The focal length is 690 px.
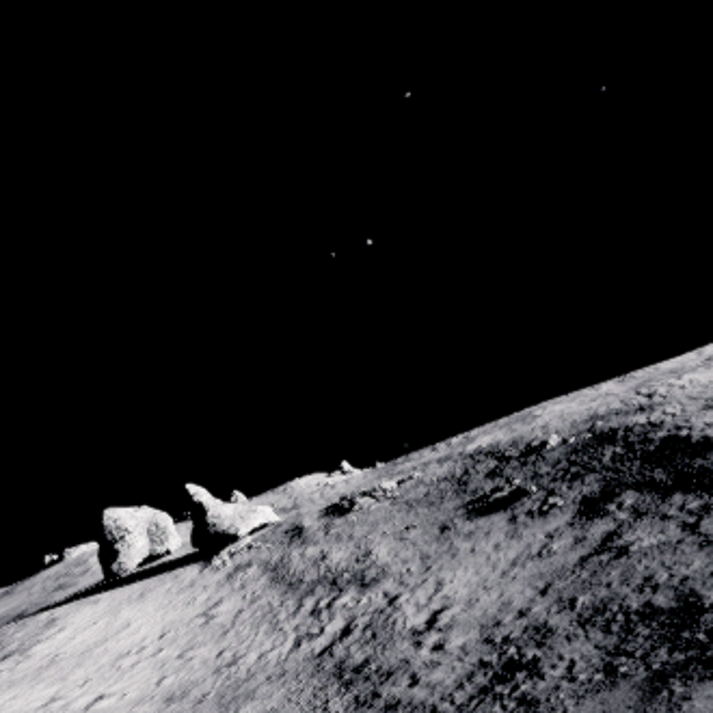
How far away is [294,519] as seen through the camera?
175 ft

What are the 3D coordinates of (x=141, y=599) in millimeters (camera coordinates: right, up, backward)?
(-14896, -16986, -44212)

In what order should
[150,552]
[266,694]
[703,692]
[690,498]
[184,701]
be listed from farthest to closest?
[150,552]
[690,498]
[184,701]
[266,694]
[703,692]

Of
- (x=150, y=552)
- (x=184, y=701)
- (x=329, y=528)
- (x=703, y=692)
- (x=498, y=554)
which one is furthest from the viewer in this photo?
(x=150, y=552)

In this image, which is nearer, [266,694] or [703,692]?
[703,692]

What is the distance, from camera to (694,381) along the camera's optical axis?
45.5 meters

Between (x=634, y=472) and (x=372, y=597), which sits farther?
(x=634, y=472)

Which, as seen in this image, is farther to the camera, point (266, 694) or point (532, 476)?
point (532, 476)

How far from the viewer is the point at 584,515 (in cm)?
2981

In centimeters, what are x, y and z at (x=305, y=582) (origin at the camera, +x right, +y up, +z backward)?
(-287, -1273, -3700)

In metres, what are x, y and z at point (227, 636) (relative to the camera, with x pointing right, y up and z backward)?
(-6.33, -13.93, -31.83)

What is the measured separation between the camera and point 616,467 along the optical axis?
3476 cm

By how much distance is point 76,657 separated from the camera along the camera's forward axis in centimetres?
3421

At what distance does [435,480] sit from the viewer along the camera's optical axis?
4837cm

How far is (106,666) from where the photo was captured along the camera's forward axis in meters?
31.5

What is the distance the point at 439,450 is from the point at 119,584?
3093 centimetres

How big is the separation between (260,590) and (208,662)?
953 centimetres

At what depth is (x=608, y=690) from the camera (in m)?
11.3

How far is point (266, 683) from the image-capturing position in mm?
22859

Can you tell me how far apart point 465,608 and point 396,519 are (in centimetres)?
1933

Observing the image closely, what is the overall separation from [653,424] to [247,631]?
23.7 metres

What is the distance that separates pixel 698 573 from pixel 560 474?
21.3m

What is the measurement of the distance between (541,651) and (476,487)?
27251mm
